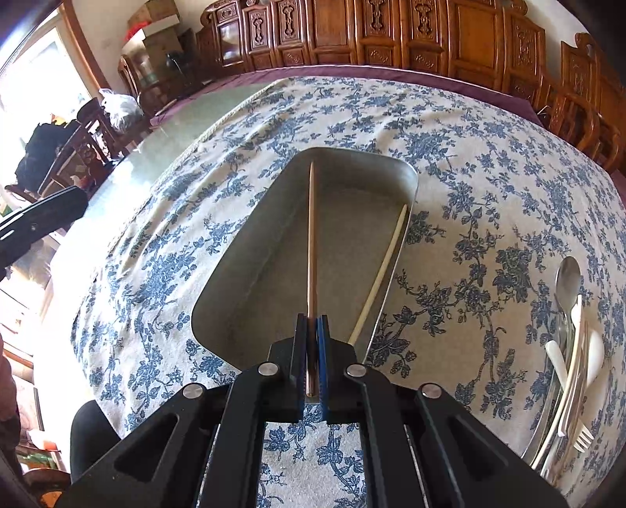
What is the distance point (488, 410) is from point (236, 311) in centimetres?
23.4

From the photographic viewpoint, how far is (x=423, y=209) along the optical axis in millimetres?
229

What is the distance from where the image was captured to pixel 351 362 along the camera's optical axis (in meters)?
0.089

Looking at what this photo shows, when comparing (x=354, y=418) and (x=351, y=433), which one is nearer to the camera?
(x=354, y=418)

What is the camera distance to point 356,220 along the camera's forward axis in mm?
234

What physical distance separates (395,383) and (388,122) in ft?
1.180

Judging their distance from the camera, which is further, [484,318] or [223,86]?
[223,86]

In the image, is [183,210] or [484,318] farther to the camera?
[183,210]

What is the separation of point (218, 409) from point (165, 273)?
237 millimetres

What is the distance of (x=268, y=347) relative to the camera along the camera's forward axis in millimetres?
189

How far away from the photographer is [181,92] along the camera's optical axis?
116.3 cm

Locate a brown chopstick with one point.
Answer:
[310, 234]

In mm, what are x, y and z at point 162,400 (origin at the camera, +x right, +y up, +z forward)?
(-146, -134, 175)

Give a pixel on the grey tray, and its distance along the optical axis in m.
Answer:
(234, 250), 0.184 m

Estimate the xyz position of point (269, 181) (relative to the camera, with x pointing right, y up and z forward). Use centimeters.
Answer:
(-5.4, 10.6, 29.3)

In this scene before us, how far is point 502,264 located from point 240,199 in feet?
1.010

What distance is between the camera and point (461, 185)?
0.769 ft

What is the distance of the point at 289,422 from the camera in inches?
2.63

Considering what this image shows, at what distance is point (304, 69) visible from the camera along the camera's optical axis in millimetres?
907
